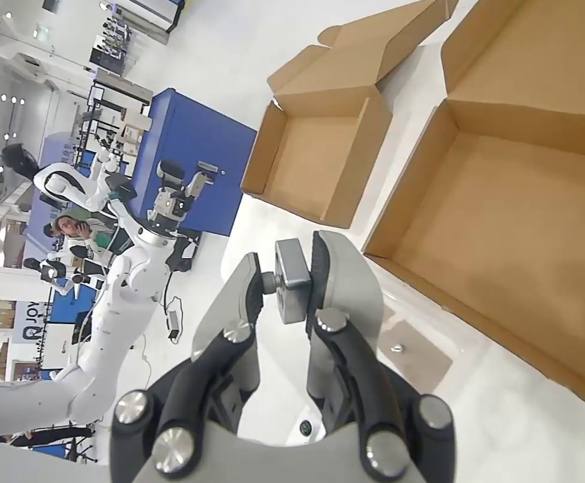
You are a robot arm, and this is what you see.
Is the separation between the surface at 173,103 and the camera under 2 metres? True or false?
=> True.
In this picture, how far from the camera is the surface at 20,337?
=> 362.1 centimetres.
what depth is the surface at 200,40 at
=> 395.4 centimetres.
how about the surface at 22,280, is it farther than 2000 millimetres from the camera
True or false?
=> True.
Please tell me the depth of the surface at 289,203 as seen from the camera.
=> 65.1 centimetres.
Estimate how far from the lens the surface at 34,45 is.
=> 446.9 centimetres.
